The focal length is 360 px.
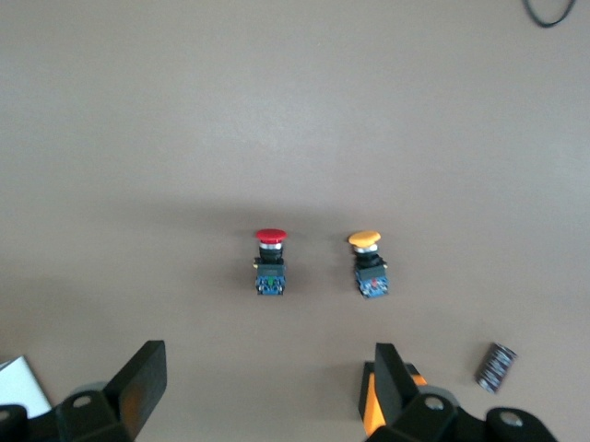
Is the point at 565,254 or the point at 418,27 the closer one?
the point at 418,27

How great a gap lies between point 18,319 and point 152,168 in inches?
10.24

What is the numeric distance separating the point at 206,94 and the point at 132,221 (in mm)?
181

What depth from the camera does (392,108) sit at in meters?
0.441

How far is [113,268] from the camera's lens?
0.449 meters

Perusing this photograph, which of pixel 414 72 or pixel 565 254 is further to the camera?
pixel 565 254

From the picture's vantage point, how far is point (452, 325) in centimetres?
49.2

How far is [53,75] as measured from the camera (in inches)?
16.19

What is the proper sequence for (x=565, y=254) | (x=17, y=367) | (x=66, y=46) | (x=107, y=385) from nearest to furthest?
(x=107, y=385)
(x=66, y=46)
(x=17, y=367)
(x=565, y=254)

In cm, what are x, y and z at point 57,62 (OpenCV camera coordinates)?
(-27.8, -18.6, 40.9)

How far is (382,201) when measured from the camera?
459 millimetres

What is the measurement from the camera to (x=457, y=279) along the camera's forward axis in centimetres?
48.2

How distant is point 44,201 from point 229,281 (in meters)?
0.244

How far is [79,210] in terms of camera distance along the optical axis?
0.436 metres

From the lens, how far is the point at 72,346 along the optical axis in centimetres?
46.0

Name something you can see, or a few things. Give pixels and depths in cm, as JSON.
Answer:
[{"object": "small dark cylinder", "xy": [496, 366], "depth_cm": 48.4}, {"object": "orange box", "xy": [369, 411], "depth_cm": 45.6}, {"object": "red-capped button", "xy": [270, 261], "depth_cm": 44.0}]

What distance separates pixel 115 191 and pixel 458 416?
1.439ft

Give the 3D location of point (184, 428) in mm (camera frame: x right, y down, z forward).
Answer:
(-155, 285, 488)
